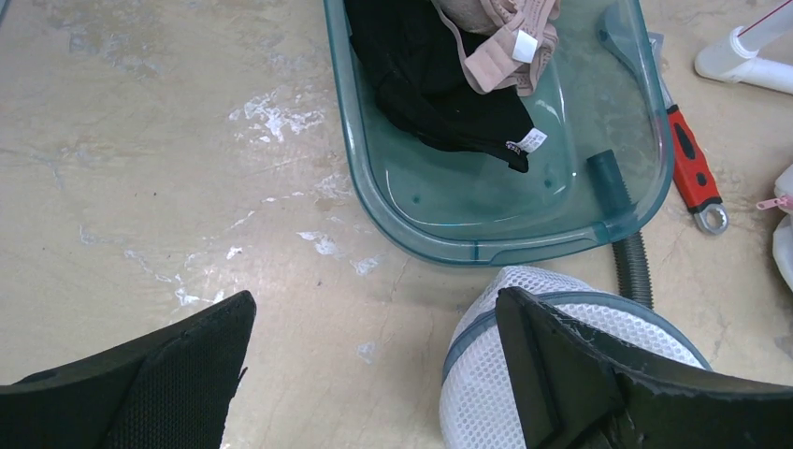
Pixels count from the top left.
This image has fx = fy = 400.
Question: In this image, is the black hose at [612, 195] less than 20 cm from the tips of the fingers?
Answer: No

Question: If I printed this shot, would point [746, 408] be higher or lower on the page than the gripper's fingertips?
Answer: Lower

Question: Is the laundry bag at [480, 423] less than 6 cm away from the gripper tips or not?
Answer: No

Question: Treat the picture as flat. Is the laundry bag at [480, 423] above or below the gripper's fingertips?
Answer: Below

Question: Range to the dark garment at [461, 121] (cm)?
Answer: 31.5 cm

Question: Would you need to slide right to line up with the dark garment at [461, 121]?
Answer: Yes

